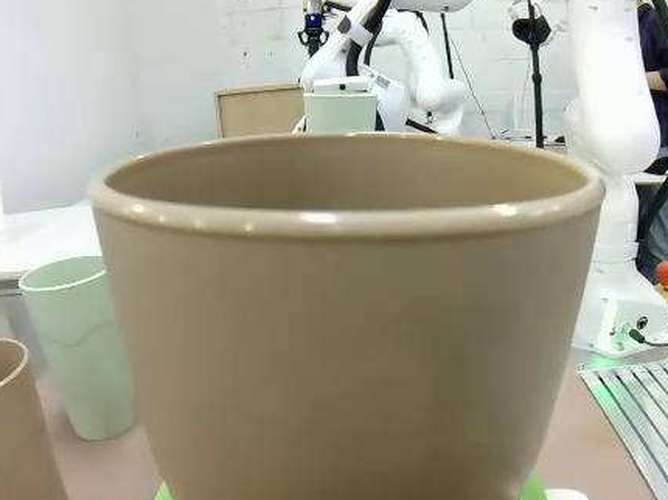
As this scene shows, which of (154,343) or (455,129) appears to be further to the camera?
(455,129)

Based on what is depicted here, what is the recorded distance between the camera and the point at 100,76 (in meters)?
2.804

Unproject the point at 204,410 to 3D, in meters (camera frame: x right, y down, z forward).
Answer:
(-0.016, 0.020, 0.067)

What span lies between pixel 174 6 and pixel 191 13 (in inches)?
4.72

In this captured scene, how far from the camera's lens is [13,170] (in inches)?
78.23

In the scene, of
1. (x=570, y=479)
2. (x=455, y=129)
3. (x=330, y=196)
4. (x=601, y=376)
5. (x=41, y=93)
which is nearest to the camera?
(x=330, y=196)

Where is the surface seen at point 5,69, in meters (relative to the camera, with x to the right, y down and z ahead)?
(-1.295, -0.749, 1.908)

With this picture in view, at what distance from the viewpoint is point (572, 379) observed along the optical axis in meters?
0.531

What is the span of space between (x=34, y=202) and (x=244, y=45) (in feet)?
5.938

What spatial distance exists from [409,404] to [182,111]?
3.667m

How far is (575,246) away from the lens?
65mm

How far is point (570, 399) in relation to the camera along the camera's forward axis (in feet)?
1.626

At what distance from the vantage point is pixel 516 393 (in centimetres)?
6.9

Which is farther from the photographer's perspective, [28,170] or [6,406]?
[28,170]

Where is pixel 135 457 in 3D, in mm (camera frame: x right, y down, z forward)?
(-174, 183, 454)

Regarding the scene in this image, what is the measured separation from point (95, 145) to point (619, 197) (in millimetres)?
2644

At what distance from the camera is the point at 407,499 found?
0.070 metres

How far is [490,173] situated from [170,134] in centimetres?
363.2

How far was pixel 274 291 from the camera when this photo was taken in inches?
2.27

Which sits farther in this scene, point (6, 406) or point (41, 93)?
point (41, 93)

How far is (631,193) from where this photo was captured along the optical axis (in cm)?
75.7

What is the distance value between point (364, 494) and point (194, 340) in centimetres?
3.0

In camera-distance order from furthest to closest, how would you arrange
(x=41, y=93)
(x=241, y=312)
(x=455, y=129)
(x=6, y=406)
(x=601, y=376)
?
1. (x=41, y=93)
2. (x=455, y=129)
3. (x=601, y=376)
4. (x=6, y=406)
5. (x=241, y=312)
